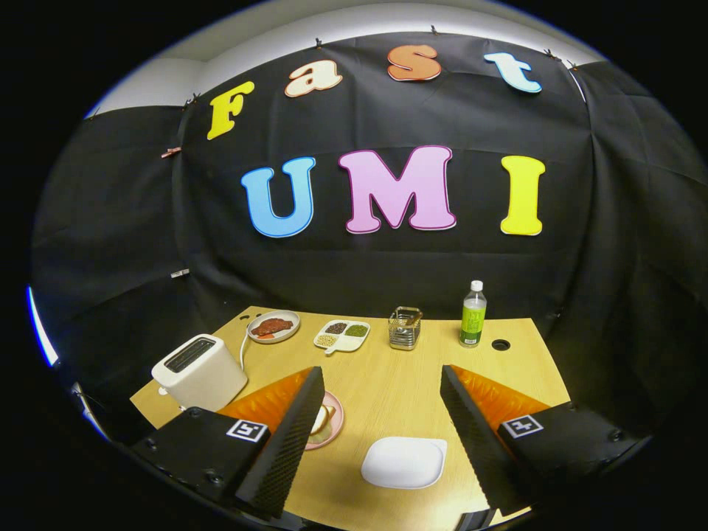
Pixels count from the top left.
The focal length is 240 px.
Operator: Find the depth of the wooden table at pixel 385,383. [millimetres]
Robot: That's 507 mm.
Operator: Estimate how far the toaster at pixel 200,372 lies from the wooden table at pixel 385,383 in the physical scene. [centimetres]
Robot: About 43.4 cm.
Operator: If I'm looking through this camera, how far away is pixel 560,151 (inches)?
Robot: About 18.9 in.
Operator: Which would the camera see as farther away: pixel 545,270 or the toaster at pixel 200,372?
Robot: Pixel 545,270 is more distant.
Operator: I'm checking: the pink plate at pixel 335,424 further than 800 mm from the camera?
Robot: nope
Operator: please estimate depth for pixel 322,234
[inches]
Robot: Estimated at 32.7 in.
